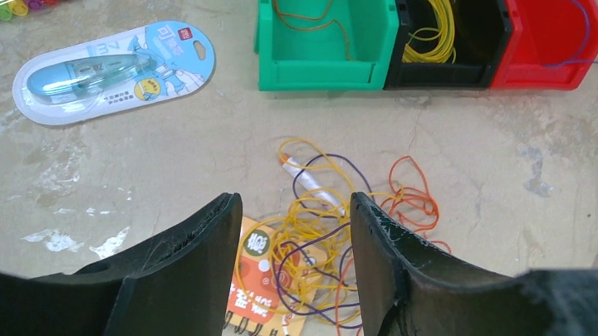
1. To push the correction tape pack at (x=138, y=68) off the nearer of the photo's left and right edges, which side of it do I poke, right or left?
right
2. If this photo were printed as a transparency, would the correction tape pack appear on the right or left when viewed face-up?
left
